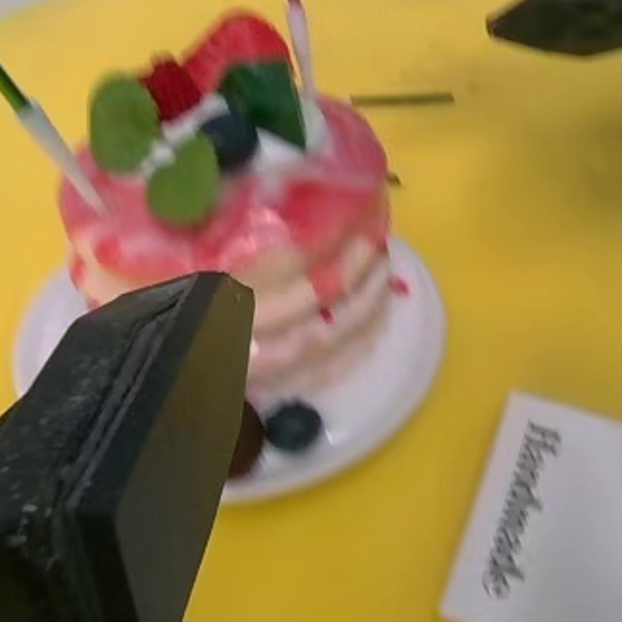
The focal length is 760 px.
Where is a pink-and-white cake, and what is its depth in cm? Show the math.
Location: (288, 217)
Edge pixels: (92, 119), (388, 275)
Size in pixels = sqrt((388 - 92)**2 + (275 - 119)**2) = 335 px
True size ~ 8.4 cm
Depth = focal length * true size / size in pixels = 760 * 8.4 / 335 = 19.1 cm
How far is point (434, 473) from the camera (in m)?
0.201
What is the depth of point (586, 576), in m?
0.175
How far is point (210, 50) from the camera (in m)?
0.200
